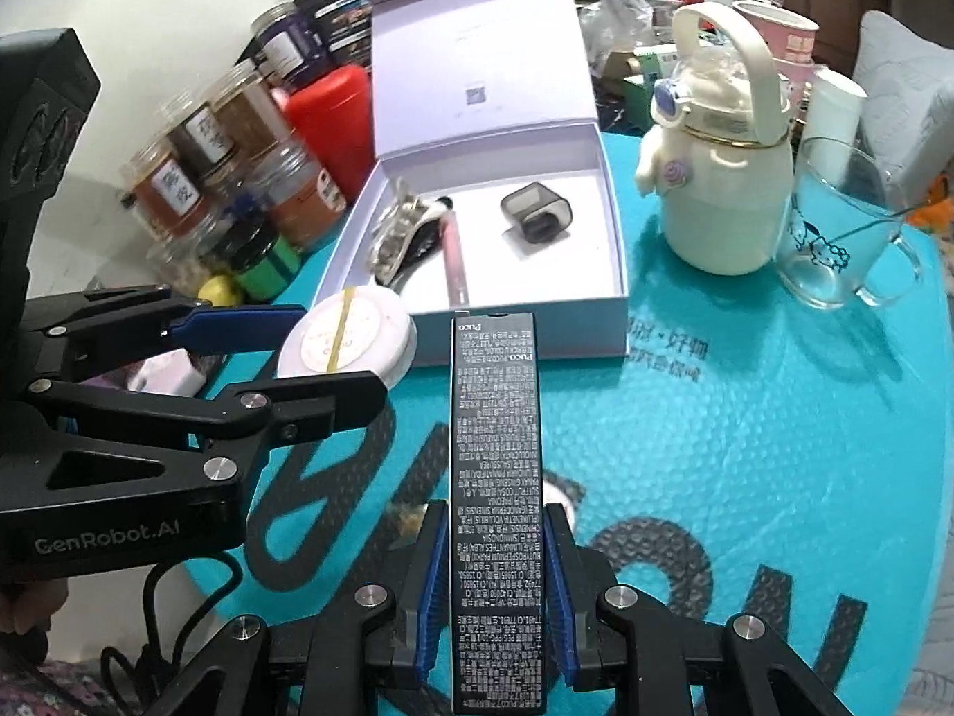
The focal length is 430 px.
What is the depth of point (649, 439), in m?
0.244
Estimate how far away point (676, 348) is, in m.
0.267
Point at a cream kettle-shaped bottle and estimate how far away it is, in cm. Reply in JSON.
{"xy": [718, 157], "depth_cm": 19.1}
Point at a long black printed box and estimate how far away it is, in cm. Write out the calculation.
Position in the image: (495, 382)
Opposite edges: (450, 515), (540, 513)
Size in the image = √((540 - 450)² + (515 - 513)²) = 90 px
Physical size ≈ 2.3 cm
Distance = focal length × physical size / size in the image = 430 × 2.3 / 90 = 11.0 cm
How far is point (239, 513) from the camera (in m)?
0.071
